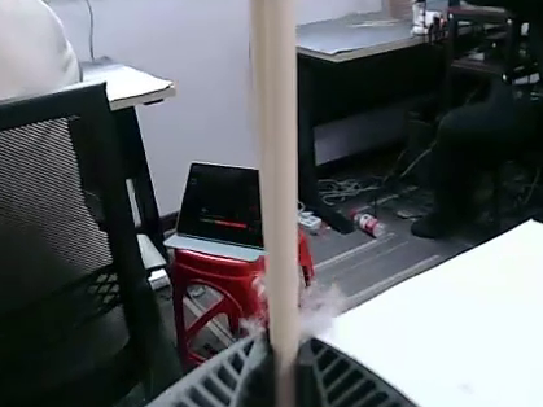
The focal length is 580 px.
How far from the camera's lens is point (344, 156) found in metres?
2.681

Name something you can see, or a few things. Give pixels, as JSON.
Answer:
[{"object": "single wooden chopstick", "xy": [274, 118]}]

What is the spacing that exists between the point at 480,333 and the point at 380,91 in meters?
2.053

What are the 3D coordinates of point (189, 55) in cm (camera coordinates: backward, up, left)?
(-212.7, 52.2, 28.6)

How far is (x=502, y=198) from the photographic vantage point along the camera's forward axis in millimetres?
2131

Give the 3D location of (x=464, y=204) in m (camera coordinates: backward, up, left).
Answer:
(-2.085, -0.002, -0.700)

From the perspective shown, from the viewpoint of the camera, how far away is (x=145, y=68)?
6.756 ft

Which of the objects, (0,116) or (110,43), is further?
(110,43)

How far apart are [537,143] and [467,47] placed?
1.458ft

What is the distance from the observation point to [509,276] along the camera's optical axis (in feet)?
2.144

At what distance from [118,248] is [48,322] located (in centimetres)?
13.0

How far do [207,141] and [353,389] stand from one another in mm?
2192

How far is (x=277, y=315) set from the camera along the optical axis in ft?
0.405

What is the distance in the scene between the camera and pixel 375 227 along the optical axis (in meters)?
2.285

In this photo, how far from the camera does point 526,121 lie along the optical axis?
1750 mm

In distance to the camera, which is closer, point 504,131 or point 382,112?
point 504,131

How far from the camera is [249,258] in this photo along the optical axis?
1.309 metres

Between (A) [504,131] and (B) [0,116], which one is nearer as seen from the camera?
(B) [0,116]
